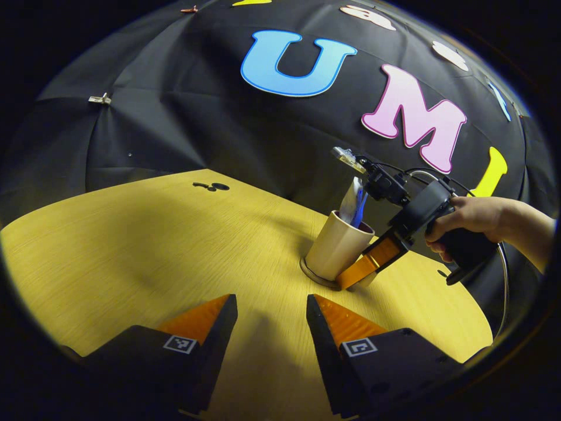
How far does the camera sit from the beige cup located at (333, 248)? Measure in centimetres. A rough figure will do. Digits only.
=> 25
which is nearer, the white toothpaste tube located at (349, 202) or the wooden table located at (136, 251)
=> wooden table
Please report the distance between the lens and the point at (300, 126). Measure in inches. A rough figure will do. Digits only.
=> 19
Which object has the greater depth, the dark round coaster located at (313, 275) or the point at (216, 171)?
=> point at (216, 171)
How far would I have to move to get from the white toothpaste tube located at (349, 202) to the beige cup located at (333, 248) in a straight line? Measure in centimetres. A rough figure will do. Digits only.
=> 8
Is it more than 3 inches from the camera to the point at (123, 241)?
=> yes
